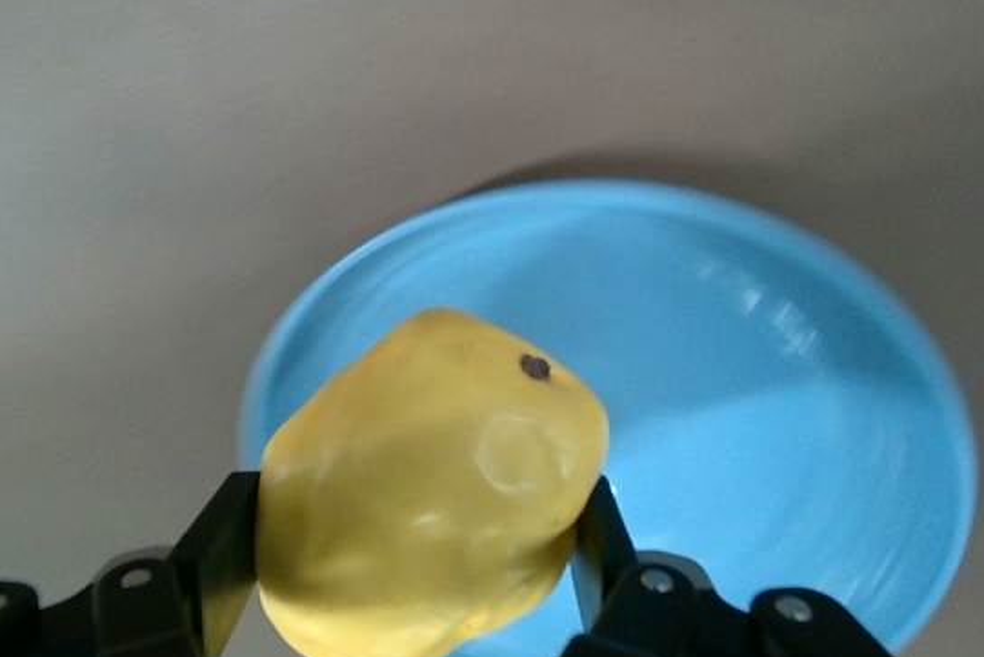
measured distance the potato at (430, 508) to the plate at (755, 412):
4.3 in
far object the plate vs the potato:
The plate
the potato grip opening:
3.0 in
